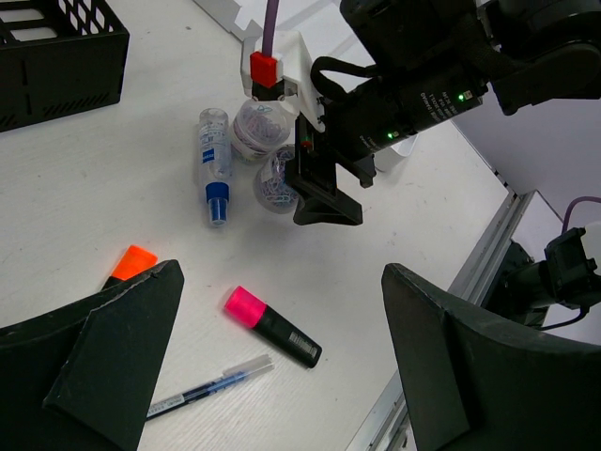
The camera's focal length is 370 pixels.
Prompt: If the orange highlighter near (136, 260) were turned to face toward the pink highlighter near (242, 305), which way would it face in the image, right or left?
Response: right

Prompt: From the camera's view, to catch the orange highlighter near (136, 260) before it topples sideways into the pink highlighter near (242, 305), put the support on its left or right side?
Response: right

